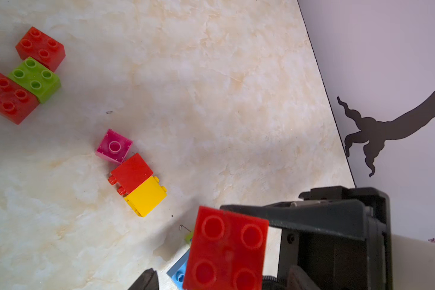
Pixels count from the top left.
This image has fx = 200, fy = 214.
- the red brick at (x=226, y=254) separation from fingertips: 0.02 m
